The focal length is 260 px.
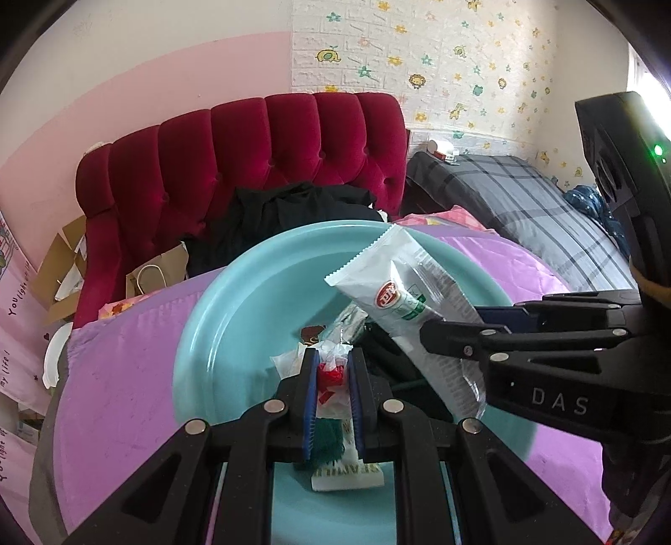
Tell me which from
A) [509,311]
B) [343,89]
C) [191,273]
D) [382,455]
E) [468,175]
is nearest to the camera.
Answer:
[382,455]

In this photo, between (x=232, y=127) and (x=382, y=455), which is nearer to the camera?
(x=382, y=455)

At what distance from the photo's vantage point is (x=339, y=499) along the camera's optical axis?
0.151 m

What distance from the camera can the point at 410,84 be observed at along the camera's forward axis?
0.837 m

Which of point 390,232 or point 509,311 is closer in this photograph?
point 509,311

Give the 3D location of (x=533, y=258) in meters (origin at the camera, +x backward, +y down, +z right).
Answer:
(-0.351, -0.056, 0.359)

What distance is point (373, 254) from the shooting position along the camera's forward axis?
152 millimetres

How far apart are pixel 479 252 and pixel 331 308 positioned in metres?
0.265

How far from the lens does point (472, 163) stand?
1075 mm

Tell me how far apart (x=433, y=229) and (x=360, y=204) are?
554 mm

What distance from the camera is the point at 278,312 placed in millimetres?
238

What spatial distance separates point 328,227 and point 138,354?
25.6cm

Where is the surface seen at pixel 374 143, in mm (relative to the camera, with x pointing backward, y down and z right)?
(-843, -549, 164)

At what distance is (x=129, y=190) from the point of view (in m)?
0.592

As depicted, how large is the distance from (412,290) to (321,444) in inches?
4.95

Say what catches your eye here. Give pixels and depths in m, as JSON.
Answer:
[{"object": "teal basin", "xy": [235, 293], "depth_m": 0.200}, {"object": "purple cover", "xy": [125, 377], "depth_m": 0.209}, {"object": "red headboard", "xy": [251, 146], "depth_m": 0.700}]

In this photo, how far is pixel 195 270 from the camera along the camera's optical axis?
62.7 cm

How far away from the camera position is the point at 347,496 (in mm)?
154
